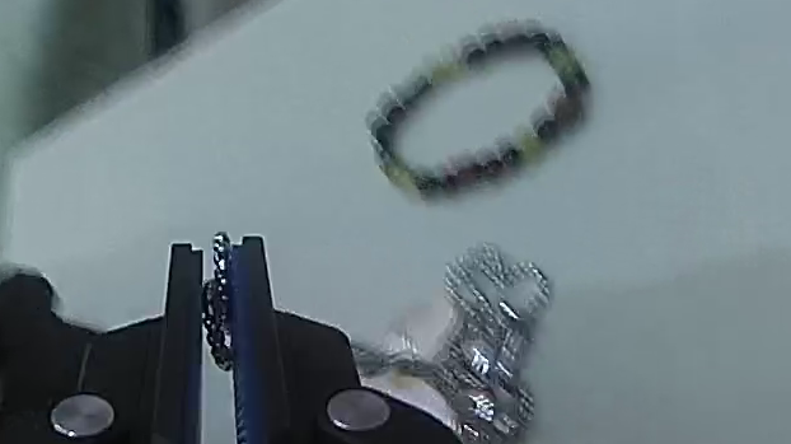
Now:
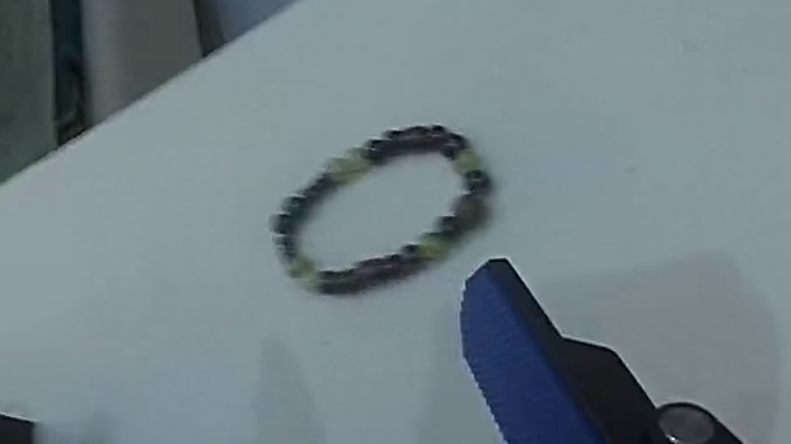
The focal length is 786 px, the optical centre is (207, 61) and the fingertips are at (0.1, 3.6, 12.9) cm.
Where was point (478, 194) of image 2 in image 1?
[575, 95]
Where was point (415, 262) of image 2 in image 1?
[512, 165]
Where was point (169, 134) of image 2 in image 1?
[264, 49]
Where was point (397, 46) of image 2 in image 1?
out of view
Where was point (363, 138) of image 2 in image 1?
[459, 35]
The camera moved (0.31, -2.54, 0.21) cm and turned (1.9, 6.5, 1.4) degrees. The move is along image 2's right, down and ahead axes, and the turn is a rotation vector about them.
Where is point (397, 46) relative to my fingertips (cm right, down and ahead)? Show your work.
In image 1: out of view, so can't triangulate
Estimated depth ≈ 27.1 cm
Right of the camera ≈ 6.7 cm
Down from the camera ≈ -0.5 cm
Offset = (right, down, depth) - fingertips = (6.7, -0.5, 27.1) - (0.1, 3.6, 12.9) = (6.6, -4.1, 14.2) cm
Would the fingertips close on that exact spot? no
